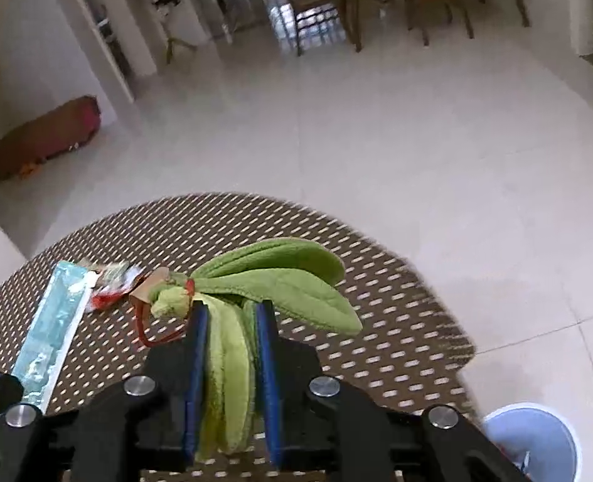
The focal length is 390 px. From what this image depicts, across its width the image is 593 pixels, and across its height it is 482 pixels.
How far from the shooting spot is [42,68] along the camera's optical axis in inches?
99.45

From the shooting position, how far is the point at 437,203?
4.319 ft

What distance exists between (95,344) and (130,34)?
4159 mm

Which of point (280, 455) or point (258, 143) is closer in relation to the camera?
point (280, 455)

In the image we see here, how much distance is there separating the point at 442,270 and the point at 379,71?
1.564 metres

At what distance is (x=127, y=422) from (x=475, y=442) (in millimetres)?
68

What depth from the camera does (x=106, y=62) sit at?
9.268ft

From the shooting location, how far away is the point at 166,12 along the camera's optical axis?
3.648 meters

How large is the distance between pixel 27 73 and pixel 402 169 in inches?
123.55

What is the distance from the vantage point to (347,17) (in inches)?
110.66

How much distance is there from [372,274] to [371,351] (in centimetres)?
6.6

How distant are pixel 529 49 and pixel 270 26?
2754 millimetres

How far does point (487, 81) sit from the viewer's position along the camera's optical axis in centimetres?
182.0

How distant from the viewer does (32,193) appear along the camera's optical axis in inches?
94.37

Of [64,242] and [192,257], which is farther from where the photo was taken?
[64,242]

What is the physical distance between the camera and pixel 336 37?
114.10 inches

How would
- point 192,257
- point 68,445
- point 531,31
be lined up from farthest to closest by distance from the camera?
point 531,31
point 192,257
point 68,445

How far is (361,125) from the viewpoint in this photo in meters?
1.807

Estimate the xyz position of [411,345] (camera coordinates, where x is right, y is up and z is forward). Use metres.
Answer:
(0.077, -0.068, 0.241)

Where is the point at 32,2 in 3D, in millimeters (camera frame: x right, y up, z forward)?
(-2032, 1918, 2119)

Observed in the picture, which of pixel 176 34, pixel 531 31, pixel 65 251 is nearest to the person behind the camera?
pixel 65 251

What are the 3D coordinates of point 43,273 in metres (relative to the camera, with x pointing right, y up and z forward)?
(-0.306, -0.044, 0.400)
